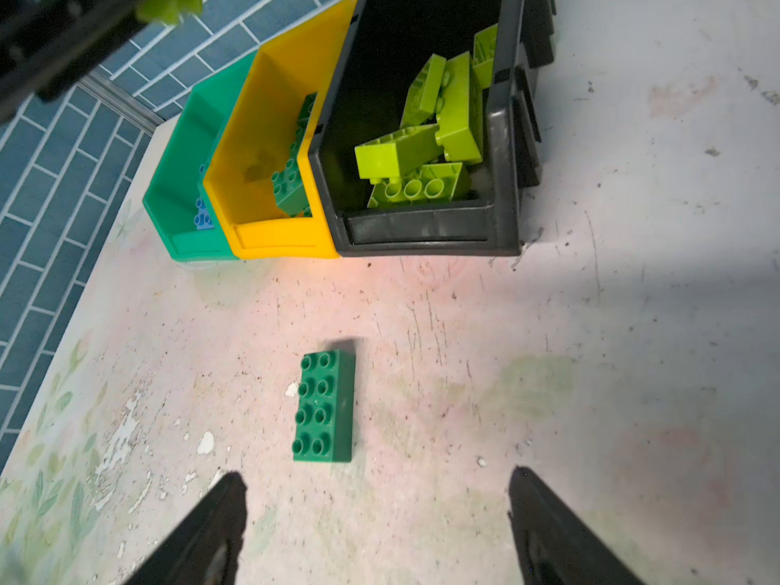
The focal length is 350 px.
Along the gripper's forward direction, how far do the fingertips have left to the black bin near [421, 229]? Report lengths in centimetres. 13.8 cm
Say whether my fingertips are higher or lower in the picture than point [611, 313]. Lower
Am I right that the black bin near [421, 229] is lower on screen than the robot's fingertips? No
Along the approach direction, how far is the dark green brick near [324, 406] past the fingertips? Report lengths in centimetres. 10.6 cm
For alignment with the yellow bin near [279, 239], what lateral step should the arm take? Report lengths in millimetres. Left: 70 mm
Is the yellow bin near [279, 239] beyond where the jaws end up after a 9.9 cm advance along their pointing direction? Yes
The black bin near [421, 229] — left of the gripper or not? No
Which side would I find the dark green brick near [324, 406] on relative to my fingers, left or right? Left
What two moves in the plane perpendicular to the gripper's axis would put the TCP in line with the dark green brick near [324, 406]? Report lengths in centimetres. Left: 2.8 cm, down: 7.7 cm
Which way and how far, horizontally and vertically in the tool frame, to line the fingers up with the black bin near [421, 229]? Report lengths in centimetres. Right: 3.2 cm, up: 2.1 cm
